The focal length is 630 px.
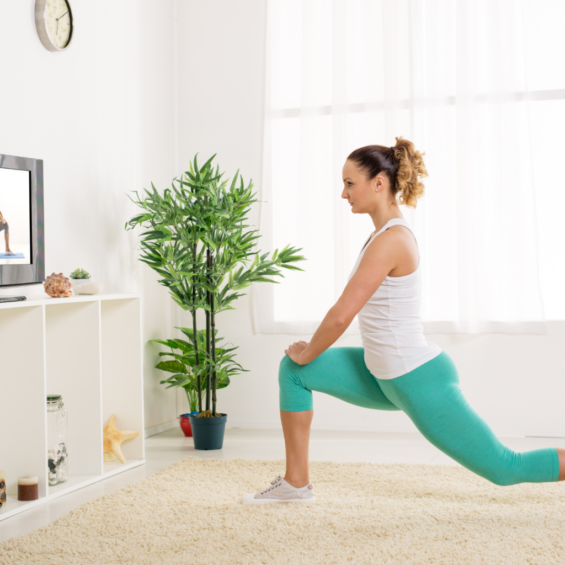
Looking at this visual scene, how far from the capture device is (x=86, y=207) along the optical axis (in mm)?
2975

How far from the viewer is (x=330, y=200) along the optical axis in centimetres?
362

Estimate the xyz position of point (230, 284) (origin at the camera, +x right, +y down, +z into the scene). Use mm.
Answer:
(-269, 10, 3242)

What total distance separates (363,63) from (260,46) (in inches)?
25.4

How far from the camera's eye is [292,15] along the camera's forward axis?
372cm

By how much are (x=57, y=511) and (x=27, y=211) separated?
109cm

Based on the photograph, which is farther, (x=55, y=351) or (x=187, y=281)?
(x=187, y=281)

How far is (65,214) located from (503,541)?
7.10 ft

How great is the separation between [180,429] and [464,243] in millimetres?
1956

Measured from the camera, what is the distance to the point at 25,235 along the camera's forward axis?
2375 mm

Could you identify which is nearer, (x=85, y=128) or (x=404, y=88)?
(x=85, y=128)

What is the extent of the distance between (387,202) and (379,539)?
1.03m

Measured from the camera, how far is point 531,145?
335 cm

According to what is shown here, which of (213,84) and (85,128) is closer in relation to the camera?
(85,128)

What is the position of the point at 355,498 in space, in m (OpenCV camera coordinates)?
(0.26, 0.76, 2.22)

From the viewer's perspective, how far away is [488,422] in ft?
11.2

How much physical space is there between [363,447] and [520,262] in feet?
4.22

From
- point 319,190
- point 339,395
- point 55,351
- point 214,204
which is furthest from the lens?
point 319,190

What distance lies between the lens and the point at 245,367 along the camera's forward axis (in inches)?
148

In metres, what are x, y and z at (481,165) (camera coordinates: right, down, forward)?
(1.09, -0.64, 3.42)

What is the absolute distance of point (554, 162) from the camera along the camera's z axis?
3.40m

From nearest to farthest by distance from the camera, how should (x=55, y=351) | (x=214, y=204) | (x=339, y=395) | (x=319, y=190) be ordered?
1. (x=339, y=395)
2. (x=55, y=351)
3. (x=214, y=204)
4. (x=319, y=190)

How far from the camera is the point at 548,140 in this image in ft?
11.2
